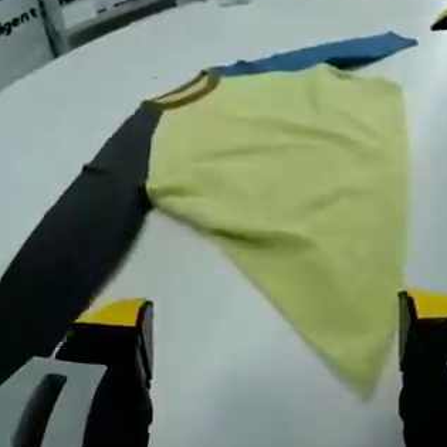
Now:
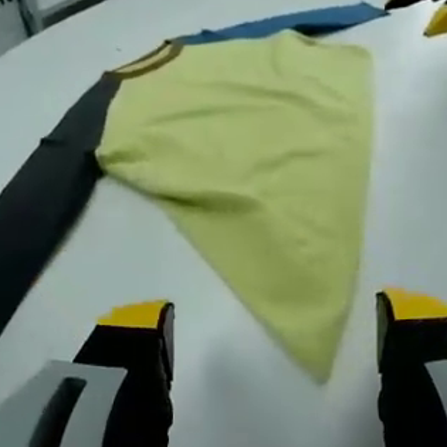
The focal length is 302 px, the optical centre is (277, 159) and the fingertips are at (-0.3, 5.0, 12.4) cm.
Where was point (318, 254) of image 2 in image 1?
[364, 287]
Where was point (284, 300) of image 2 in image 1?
[334, 328]
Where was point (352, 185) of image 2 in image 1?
[390, 219]
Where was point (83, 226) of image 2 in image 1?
[135, 256]
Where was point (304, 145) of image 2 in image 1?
[345, 183]
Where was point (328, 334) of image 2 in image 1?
[374, 359]
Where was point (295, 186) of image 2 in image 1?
[341, 225]
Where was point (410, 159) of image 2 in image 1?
[442, 194]
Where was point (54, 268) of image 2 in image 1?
[107, 296]
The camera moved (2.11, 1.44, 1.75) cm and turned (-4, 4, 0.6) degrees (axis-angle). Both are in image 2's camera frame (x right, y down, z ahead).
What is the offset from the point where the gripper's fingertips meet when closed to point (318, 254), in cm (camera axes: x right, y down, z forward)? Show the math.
Match in image 1: (364, 287)
Lens distortion: too large to triangulate
Estimated depth ≈ 18.0 cm
Right of the camera ≈ 2.6 cm
Down from the camera ≈ 5.9 cm
Offset = (right, down, depth) − fingertips = (2.6, 5.9, 18.0) − (-0.3, 5.0, 12.4) = (2.9, 0.9, 5.6) cm
Between the fingers? no
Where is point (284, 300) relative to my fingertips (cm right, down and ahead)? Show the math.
Match in image 1: (334, 328)
Lens distortion: too large to triangulate
Estimated depth ≈ 15.9 cm
Right of the camera ≈ 0.4 cm
Down from the camera ≈ 8.0 cm
Offset = (right, down, depth) − fingertips = (0.4, 8.0, 15.9) − (-0.3, 5.0, 12.4) = (0.7, 3.0, 3.5) cm
Between the fingers? no
